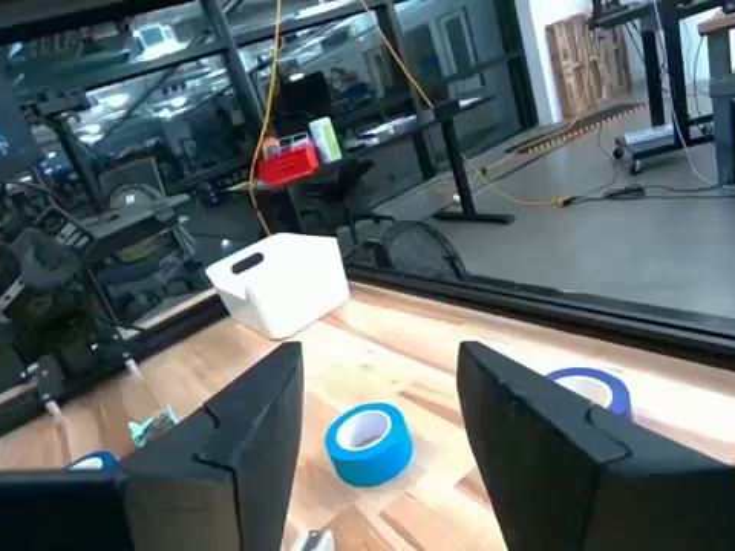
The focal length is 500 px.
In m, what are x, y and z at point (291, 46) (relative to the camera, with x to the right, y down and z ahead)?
(-0.601, -1.797, 3.848)

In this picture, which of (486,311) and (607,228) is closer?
(486,311)

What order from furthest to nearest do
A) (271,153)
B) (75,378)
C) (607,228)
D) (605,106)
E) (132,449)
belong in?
(605,106) > (607,228) > (271,153) > (75,378) > (132,449)

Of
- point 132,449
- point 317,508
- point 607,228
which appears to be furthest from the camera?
point 607,228

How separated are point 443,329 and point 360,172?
3.350 meters

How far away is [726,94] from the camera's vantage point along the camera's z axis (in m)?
2.410

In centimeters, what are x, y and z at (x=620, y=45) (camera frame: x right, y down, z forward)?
(260.2, -237.8, 521.9)

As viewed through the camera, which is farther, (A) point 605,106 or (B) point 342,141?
(A) point 605,106

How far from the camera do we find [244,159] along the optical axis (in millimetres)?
3687

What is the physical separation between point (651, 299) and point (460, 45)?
3.715m

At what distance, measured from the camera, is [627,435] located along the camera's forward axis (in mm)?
67

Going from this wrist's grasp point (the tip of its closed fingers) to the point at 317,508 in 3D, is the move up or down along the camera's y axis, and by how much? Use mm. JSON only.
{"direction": "down", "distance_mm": 142}

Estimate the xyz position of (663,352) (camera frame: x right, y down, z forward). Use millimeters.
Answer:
(218, 57, 377)

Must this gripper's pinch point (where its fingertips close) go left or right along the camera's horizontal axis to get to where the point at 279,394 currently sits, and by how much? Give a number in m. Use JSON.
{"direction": "left", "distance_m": 0.019}

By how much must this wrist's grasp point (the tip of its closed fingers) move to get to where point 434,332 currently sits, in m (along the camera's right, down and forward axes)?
(0.063, 0.040, 0.402)

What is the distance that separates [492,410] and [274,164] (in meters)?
2.459

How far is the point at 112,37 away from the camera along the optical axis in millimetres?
3310

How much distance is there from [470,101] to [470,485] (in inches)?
114.51

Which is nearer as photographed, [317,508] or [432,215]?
[317,508]

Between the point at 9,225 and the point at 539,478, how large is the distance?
611mm

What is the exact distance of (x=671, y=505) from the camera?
4.9 centimetres

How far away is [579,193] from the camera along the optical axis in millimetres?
3290

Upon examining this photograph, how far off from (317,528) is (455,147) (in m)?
3.177

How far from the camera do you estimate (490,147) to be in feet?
17.114

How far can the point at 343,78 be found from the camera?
4.040 meters

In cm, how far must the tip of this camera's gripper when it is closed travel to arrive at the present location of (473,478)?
25.0

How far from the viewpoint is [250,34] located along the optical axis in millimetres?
3598
